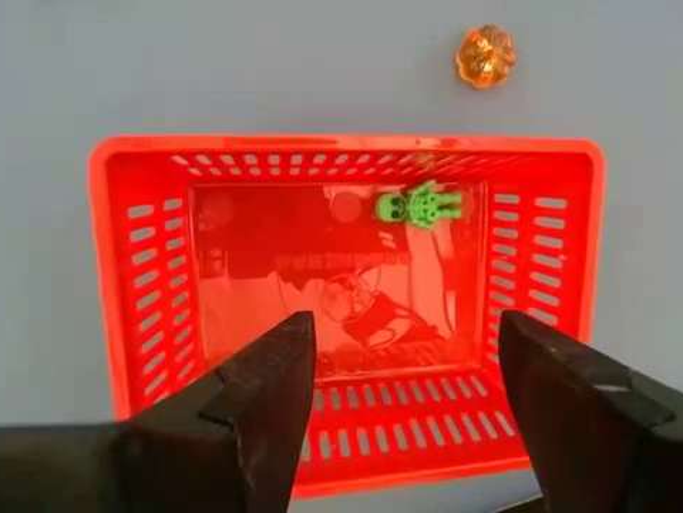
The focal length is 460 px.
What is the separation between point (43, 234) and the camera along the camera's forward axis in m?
0.181

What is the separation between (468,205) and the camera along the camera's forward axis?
19.4 cm

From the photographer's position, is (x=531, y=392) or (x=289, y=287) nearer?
(x=531, y=392)

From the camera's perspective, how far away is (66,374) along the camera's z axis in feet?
0.623

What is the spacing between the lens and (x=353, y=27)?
0.183 metres

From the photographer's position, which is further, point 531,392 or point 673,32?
point 673,32

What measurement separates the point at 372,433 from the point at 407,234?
8.1 centimetres

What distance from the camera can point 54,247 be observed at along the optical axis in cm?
18.2

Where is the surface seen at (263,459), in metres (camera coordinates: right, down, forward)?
(-0.011, 0.029, 0.065)

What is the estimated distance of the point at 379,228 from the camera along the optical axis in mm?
193

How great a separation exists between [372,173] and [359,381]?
9.0 cm

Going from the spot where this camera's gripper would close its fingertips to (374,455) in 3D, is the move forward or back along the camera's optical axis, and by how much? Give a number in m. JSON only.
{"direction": "forward", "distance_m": 0.054}

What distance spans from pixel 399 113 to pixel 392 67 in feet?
0.060

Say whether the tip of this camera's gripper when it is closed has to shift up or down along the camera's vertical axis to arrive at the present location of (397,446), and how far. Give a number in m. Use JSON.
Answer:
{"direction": "down", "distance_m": 0.051}

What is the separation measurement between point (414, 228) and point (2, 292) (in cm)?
16.3

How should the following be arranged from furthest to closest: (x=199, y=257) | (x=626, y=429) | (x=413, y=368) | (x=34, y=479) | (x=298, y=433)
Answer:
1. (x=413, y=368)
2. (x=199, y=257)
3. (x=298, y=433)
4. (x=626, y=429)
5. (x=34, y=479)

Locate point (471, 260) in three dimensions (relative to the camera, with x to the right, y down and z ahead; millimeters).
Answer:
(58, 2, 200)

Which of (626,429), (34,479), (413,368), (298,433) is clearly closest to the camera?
(34,479)

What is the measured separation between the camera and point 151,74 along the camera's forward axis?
17.7cm

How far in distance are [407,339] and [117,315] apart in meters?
0.118

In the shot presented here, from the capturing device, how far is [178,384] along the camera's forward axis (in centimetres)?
17.0

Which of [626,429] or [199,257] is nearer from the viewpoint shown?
[626,429]

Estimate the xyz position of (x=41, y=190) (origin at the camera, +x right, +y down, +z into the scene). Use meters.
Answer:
(-0.112, -0.025, 0.178)

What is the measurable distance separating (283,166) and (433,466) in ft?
0.375

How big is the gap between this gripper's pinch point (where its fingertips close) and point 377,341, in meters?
0.095

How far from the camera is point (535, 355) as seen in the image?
0.086 m

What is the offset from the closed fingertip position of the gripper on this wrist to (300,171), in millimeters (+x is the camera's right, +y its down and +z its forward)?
(-31, -48, 55)
